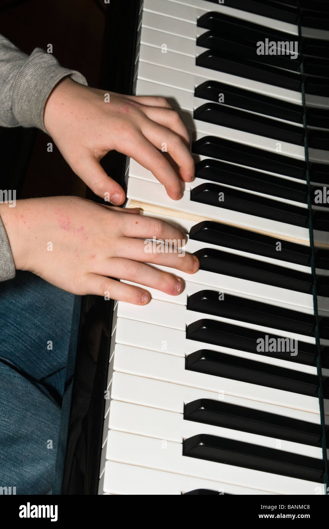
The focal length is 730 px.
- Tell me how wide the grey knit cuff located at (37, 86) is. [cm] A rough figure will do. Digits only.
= 6
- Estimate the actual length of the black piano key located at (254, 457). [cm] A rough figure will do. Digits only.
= 10
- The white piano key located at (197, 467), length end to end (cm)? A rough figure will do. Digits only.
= 14
